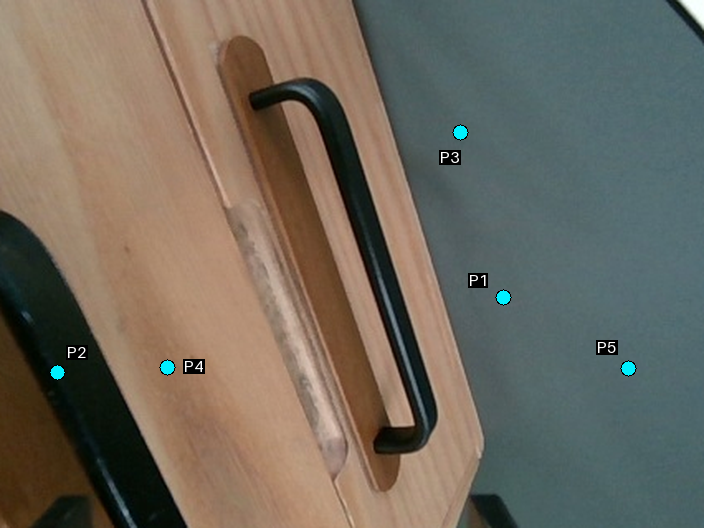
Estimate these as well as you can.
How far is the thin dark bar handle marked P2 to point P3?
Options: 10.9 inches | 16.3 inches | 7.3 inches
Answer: 10.9 inches
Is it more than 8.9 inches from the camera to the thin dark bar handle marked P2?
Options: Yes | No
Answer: No
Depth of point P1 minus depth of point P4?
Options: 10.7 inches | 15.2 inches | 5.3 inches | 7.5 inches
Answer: 7.5 inches
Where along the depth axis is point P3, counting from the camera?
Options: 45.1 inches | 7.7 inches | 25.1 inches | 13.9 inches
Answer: 13.9 inches
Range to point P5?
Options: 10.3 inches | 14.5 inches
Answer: 14.5 inches
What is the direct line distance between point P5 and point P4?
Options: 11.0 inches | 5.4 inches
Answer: 11.0 inches
